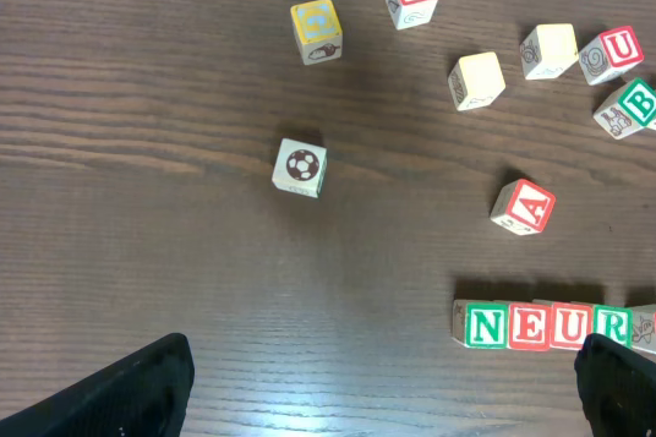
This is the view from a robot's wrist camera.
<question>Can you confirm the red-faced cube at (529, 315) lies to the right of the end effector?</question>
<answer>Yes.</answer>
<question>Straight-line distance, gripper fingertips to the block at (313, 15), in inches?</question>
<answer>10.1 in.</answer>
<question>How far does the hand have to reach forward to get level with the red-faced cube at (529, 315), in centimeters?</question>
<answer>14.3 cm.</answer>
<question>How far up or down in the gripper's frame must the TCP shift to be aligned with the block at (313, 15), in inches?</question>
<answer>Up by 3.0 in.</answer>
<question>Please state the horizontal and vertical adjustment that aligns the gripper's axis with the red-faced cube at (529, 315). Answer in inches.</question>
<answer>Right by 4.0 in, down by 4.2 in.</answer>
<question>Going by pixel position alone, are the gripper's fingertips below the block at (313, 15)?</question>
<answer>Yes.</answer>
